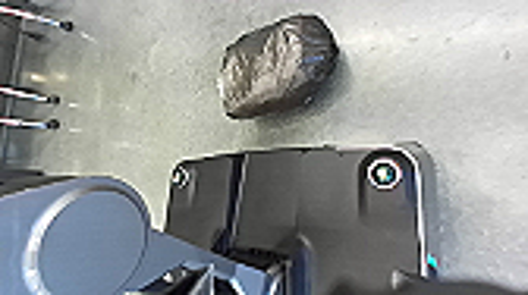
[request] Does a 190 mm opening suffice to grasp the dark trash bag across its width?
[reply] no
